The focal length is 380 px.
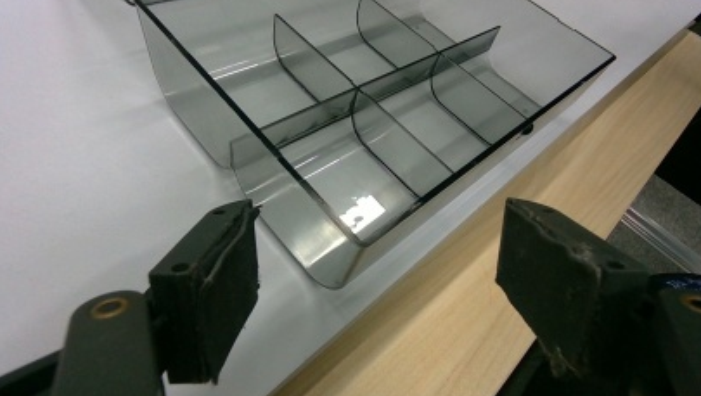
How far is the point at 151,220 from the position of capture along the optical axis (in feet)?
0.44

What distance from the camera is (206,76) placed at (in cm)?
11.8

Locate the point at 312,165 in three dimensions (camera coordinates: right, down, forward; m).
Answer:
(-0.017, -0.014, 0.164)

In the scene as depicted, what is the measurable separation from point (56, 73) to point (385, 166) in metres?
0.15

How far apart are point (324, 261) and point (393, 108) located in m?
0.11

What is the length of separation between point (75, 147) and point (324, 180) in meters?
0.10

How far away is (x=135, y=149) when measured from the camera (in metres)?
0.15

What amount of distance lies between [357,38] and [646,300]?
203 mm

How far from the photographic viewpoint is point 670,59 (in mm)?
358

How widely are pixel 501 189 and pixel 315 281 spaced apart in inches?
4.40

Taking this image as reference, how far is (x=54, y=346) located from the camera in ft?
0.35

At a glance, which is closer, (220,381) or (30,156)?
(220,381)

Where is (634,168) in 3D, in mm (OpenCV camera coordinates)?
(188, -20, 247)

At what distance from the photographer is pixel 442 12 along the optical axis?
243 millimetres

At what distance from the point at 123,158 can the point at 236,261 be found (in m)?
0.10

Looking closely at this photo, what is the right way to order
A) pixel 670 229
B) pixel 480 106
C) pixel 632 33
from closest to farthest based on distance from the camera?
pixel 480 106, pixel 632 33, pixel 670 229

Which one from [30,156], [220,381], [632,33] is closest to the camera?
[220,381]

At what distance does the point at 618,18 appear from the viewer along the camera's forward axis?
0.34 m

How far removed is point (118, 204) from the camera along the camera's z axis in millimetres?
135

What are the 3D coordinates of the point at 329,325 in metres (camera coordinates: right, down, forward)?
(-0.007, 0.043, 0.128)

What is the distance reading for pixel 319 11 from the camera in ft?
0.65

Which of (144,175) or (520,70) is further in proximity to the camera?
(520,70)

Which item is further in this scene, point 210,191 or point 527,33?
point 527,33
